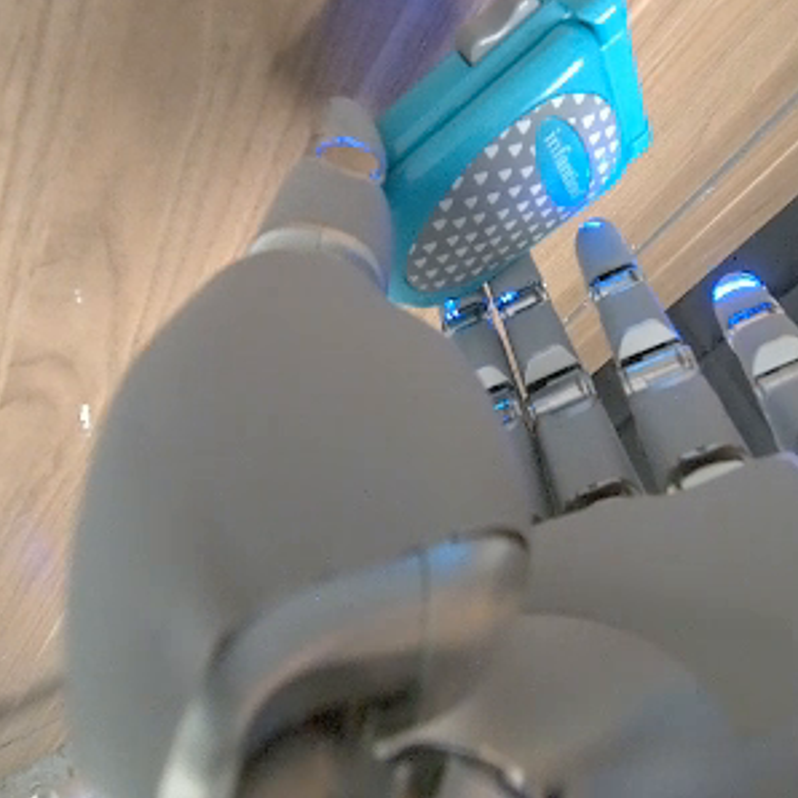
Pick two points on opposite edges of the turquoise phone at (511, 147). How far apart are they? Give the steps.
True size ≈ 4.3 cm
Opposite edges: (432, 71), (579, 212)
Apparent size = √((579 - 432)² + (212 - 71)²) = 204 px
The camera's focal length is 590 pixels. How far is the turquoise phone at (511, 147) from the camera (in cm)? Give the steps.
Distance from the camera = focal length × true size / apparent size = 590 × 4.3 / 204 = 12.4 cm
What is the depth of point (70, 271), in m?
0.191
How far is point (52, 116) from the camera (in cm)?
14.9
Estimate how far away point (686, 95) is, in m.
0.325
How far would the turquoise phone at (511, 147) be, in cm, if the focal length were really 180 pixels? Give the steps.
Distance from the camera = focal length × true size / apparent size = 180 × 4.3 / 204 = 3.8 cm
